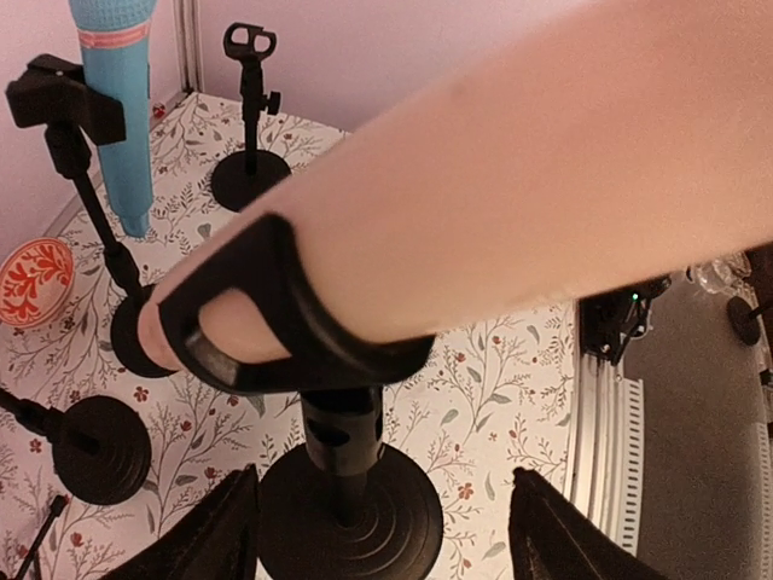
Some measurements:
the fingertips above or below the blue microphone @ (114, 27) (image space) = below
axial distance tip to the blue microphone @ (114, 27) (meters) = 0.094
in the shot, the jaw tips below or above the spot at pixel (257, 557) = above
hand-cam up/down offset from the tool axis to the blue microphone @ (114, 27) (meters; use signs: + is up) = 0.131
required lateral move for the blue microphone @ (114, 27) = left
